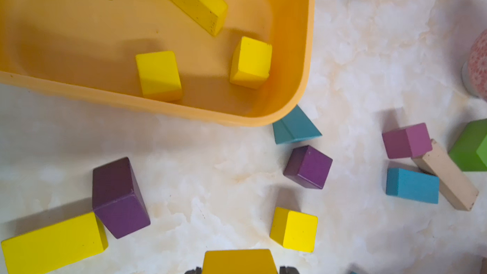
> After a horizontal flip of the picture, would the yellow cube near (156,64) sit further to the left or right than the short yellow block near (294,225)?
right
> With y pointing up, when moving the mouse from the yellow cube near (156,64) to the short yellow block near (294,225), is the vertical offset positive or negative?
negative
